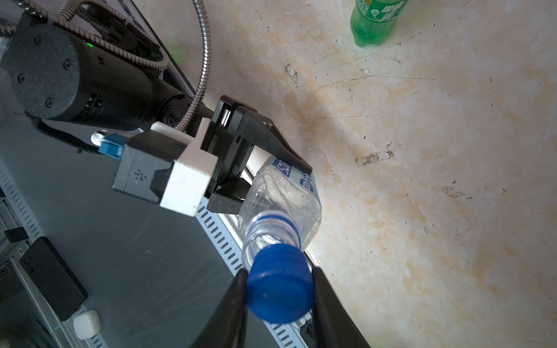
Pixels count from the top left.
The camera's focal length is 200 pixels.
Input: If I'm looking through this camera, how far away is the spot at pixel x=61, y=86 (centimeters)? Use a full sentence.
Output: The estimated depth of the spot at pixel x=61, y=86 from the camera is 12cm.
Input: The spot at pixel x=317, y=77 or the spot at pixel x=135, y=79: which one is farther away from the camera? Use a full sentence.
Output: For the spot at pixel x=317, y=77 versus the spot at pixel x=135, y=79, the deeper object is the spot at pixel x=317, y=77.
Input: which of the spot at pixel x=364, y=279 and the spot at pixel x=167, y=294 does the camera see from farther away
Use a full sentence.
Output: Given the spot at pixel x=364, y=279 and the spot at pixel x=167, y=294, the farther one from the lens is the spot at pixel x=167, y=294.
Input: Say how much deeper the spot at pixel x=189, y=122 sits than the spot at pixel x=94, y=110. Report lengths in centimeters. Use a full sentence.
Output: The camera's distance to the spot at pixel x=189, y=122 is greater than its distance to the spot at pixel x=94, y=110 by 4cm.
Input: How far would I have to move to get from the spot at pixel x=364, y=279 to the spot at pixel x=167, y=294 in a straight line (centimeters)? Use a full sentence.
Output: Taking depth into account, the spot at pixel x=364, y=279 and the spot at pixel x=167, y=294 are 38cm apart.
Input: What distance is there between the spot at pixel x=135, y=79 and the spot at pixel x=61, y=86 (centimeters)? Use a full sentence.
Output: The real-world distance between the spot at pixel x=135, y=79 and the spot at pixel x=61, y=86 is approximately 5cm.
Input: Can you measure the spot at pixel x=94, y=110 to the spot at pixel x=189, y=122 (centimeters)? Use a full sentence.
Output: From the spot at pixel x=94, y=110 to the spot at pixel x=189, y=122 it is 7cm.
